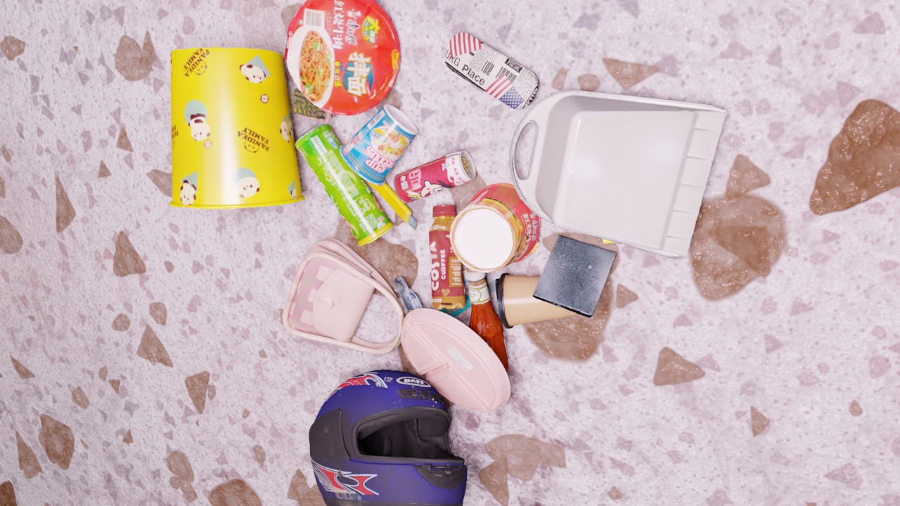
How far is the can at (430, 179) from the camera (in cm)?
107.6
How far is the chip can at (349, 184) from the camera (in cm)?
113.2
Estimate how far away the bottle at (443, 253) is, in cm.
108.9
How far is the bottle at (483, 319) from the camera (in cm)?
109.2
